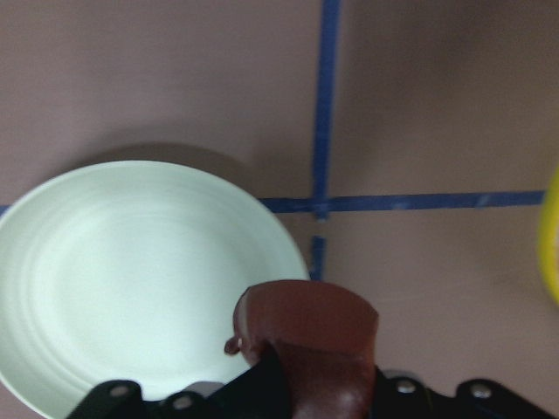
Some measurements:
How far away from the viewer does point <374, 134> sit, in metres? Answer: I'd estimate 0.244m.
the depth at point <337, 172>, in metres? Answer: Roughly 0.250m from the viewpoint.
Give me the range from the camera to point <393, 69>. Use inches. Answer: Point <393, 69> sits about 9.1in away.
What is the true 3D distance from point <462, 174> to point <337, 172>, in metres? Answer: Estimated: 0.080m.
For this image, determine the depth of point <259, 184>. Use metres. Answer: The depth is 0.249m.
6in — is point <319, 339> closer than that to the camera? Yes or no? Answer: Yes.
